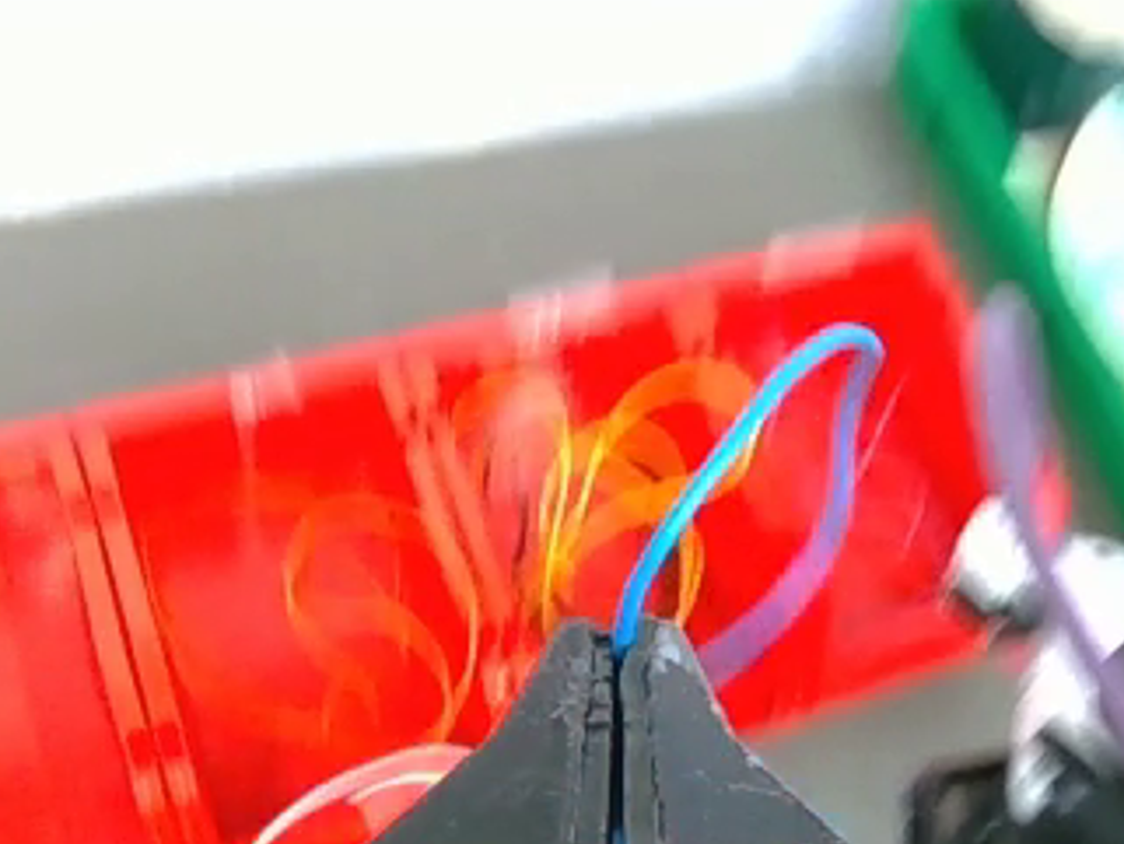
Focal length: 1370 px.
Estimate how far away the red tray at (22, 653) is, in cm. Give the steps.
Real size: about 15.5 cm
Opposite edges: (304, 357), (399, 748)
Size in the image = sqrt((399 - 304)^2 + (748 - 357)^2) = 402 px
Distance = focal length * real size / size in the image = 1370 * 15.5 / 402 = 52.8 cm
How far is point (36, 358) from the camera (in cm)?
58.0
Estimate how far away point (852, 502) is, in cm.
62.3
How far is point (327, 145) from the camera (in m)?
0.65
